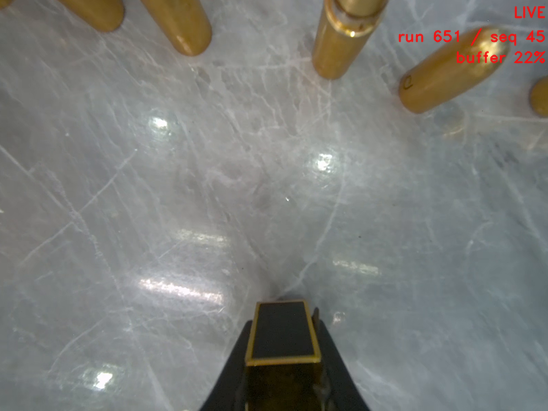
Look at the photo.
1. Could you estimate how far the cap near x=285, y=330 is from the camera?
Approximately 0.082 meters
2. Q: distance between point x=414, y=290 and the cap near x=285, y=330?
Approximately 0.073 meters
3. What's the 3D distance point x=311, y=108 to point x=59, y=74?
Approximately 0.116 meters
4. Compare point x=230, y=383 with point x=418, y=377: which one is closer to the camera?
Point x=230, y=383
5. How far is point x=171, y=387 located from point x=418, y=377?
Approximately 0.126 meters
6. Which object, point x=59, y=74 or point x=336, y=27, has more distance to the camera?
Point x=59, y=74
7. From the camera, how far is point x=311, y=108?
Approximately 0.107 meters
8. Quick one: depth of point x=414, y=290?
Approximately 0.113 meters
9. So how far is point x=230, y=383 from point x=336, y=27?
Approximately 0.104 meters
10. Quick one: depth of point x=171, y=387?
Approximately 0.121 meters
